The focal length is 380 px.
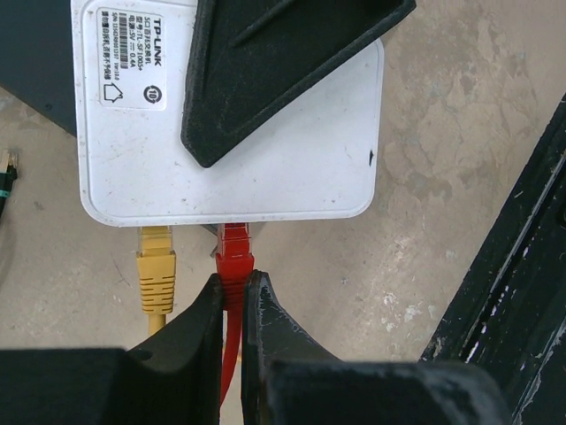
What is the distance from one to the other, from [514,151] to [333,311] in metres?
0.255

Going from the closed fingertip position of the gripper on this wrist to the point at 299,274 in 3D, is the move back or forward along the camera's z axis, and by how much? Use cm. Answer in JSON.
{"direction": "forward", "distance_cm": 20.8}

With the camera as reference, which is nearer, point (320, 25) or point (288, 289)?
point (320, 25)

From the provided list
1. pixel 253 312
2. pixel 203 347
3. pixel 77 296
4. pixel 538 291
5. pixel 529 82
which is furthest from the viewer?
pixel 529 82

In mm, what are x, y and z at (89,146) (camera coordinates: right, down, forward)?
(-58, -20, 110)

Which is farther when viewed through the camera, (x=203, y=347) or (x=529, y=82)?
(x=529, y=82)

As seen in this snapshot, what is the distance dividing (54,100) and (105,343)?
0.212m

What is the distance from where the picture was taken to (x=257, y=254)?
35.3cm

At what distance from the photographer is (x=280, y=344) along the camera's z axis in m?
0.080

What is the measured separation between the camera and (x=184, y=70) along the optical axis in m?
0.116

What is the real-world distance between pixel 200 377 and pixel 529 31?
20.78 inches

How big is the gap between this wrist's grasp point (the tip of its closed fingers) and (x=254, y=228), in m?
0.211

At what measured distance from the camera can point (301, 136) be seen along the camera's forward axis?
0.131 m

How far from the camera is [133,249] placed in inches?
13.31

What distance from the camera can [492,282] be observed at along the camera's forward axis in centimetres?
38.1

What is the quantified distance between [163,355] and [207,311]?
0.028m

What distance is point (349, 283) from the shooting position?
361 mm

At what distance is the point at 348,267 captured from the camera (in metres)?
0.364

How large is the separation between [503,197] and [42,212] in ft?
1.475

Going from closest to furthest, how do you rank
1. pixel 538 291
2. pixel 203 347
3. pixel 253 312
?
pixel 203 347 < pixel 253 312 < pixel 538 291

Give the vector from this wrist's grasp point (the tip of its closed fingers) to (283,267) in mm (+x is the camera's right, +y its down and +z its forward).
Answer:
(16, 26, 208)

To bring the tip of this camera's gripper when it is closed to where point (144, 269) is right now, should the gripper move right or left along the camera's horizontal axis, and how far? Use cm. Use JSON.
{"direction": "left", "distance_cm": 3.1}

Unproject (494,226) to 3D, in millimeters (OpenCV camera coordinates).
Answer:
(213, 14, 393)

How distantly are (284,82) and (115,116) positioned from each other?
5.2 cm

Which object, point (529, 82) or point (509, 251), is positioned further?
point (529, 82)

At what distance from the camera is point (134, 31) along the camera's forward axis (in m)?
0.108

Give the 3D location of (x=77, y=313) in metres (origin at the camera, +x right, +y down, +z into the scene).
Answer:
(-0.181, 0.089, 0.322)
